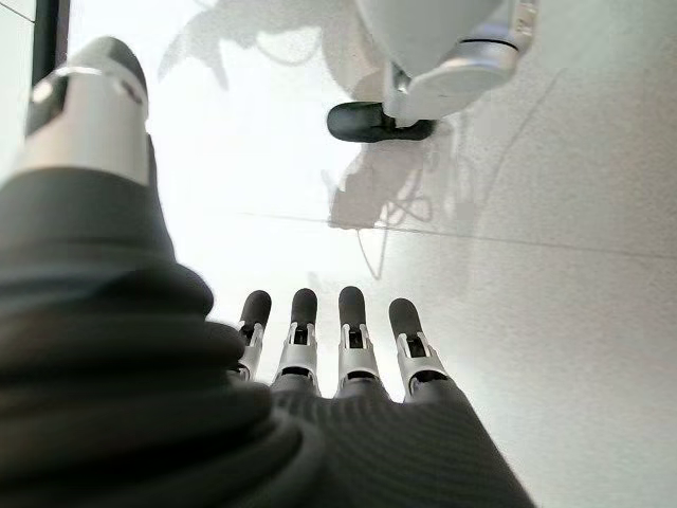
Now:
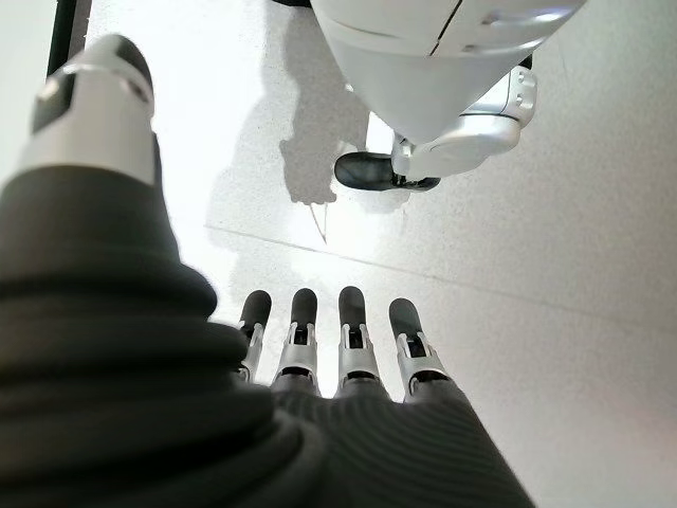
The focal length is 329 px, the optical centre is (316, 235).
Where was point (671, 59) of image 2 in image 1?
out of view
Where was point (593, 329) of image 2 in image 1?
[621, 266]
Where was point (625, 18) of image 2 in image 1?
out of view
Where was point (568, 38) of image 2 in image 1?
out of view
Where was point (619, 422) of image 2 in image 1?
[673, 372]
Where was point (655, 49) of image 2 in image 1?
out of view
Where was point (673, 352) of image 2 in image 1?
out of view
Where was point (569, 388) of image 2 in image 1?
[603, 336]
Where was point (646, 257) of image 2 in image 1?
[671, 178]
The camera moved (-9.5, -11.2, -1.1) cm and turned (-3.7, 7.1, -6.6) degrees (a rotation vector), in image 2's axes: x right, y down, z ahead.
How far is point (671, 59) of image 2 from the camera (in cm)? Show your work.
In image 1: out of view, so can't triangulate
Estimated depth ~ 60.1 cm
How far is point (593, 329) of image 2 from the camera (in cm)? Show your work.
In image 1: (621, 266)
Lens distortion: too large to triangulate
Estimated depth ~ 64.9 cm
